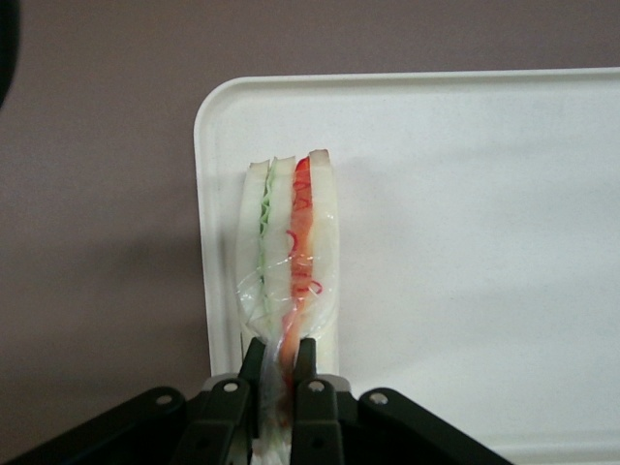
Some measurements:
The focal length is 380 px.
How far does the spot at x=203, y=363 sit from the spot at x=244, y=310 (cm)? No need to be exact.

12 centimeters

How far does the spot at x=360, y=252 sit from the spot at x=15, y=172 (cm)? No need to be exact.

23 centimeters

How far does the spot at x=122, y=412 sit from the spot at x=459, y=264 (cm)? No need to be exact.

21 centimeters

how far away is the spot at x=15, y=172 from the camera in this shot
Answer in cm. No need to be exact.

24 centimeters

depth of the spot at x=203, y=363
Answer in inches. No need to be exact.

10 inches

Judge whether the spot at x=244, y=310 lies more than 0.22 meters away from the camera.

no

